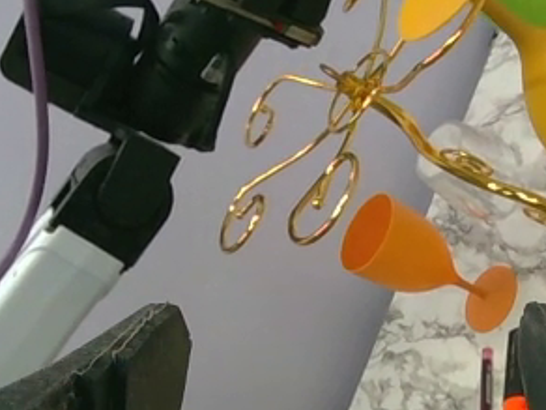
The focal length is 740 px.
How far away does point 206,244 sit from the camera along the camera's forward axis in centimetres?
87.9

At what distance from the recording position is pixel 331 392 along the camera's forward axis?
0.931 metres

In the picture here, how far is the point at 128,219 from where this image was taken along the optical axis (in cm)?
47.7

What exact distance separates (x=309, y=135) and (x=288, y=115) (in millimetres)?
36

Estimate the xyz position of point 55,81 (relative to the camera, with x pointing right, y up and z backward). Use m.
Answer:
(-0.129, 0.074, -0.466)

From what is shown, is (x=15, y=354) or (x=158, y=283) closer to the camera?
(x=15, y=354)

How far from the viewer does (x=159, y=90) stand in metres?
0.473

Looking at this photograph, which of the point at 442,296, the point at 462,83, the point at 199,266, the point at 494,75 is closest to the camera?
the point at 442,296

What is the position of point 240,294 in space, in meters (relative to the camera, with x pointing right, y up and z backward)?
(-0.037, -0.108, -0.892)

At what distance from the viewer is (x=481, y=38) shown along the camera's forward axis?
103.3 centimetres

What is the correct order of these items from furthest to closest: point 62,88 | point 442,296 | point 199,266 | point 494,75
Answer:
1. point 494,75
2. point 199,266
3. point 442,296
4. point 62,88

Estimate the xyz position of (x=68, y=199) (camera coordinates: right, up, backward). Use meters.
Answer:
(-0.123, 0.003, -0.469)

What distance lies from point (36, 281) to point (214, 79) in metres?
0.166

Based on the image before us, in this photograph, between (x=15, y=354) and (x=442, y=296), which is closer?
(x=15, y=354)

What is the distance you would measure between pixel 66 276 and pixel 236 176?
433 millimetres

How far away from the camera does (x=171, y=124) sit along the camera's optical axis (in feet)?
1.592

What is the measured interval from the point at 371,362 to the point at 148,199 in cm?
50.5

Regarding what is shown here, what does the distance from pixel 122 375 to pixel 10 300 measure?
0.386m

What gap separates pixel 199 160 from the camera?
88.0cm

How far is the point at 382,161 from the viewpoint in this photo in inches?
37.97

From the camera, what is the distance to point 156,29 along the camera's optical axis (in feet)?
1.555

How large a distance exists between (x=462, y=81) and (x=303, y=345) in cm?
43.1

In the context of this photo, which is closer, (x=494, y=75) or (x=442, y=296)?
(x=442, y=296)
